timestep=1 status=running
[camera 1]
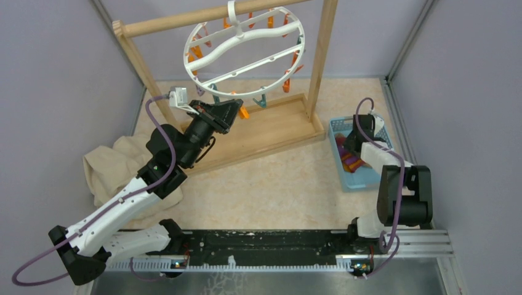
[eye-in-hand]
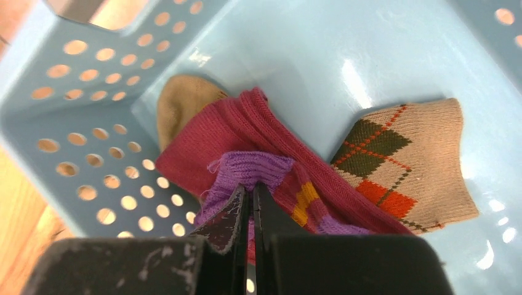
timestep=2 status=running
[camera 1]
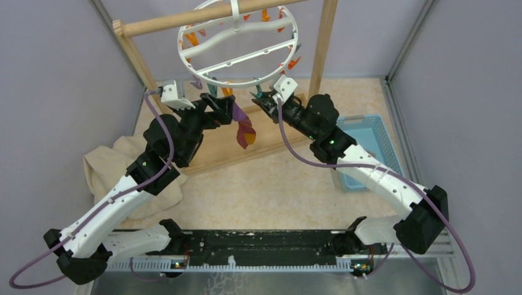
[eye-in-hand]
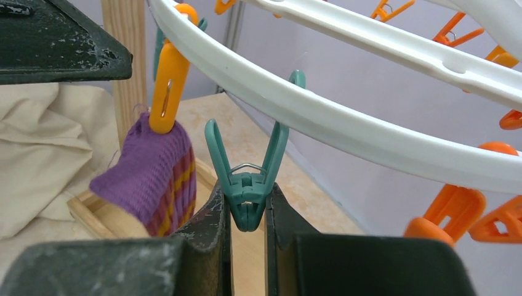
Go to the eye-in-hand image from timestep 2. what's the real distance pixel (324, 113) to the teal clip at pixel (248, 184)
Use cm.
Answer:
5.9
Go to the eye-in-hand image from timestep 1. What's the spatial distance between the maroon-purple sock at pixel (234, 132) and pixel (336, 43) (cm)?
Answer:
7.8
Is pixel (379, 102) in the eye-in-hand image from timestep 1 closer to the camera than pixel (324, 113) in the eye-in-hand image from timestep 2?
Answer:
nope
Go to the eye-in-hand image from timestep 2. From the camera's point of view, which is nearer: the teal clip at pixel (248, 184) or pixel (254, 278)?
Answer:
teal clip at pixel (248, 184)
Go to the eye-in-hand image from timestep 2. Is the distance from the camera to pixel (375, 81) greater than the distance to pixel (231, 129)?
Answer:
nope
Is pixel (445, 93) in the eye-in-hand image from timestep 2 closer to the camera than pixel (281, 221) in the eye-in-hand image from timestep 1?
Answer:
nope
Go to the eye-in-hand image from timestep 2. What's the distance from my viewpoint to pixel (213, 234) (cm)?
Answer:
7.8
